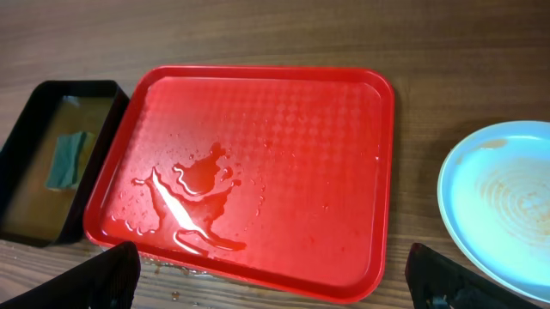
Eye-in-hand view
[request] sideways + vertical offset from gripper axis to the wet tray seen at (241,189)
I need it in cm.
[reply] To center the wet tray seen at (241,189) on the tool axis, the gripper moves 4.3 cm to the left and 12.7 cm down.
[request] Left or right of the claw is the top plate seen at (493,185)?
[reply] It's right for the top plate seen at (493,185).
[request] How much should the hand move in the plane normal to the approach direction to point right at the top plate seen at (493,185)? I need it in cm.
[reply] Move 24.6 cm to the right and 9.0 cm down.
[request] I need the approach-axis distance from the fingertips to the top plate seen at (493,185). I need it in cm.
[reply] 19.5 cm more.
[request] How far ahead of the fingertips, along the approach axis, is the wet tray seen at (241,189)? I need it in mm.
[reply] Still 248 mm.
